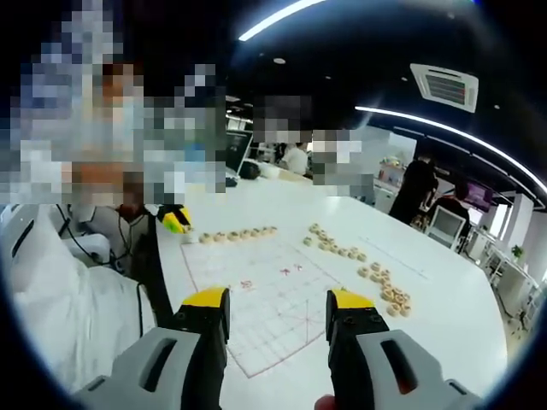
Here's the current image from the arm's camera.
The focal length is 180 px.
1. The chessboard at 274,300 and pixel 325,238: which of them is farther from the lens? Reply in plain English.
Pixel 325,238 is further away.
2. what is distance of pixel 279,218 to the camera
Give it in metres. A rough figure will do. Reply in plain English.
Somewhere near 0.57 m.
3. camera to pixel 293,227 distance pls
Give it in metres. A rough figure will do. Reply in plain English.
That's 0.53 m.
4. What's the depth to pixel 349,223 (metres)? A rough figure will do. Reply in plain English.
That's 0.68 m.
5. distance from the chessboard at 274,300 to pixel 293,227 (metres)? A rough figure will do. Reply in plain English.
Just about 0.29 m.
6. Please tell me the depth of pixel 365,278 as seen from the camera. Give it in metres. A rough figure will do. Reply in plain English.
Maybe 0.35 m.
7. Which of the two, pixel 198,189 or pixel 194,224, is further from the camera? Reply in plain English.
Pixel 198,189 is further away.
8. If I drew a straight line from pixel 325,238 to pixel 194,224, how long would it be (metres)? A rough figure will do. Reply in plain English.
roughly 0.35 m
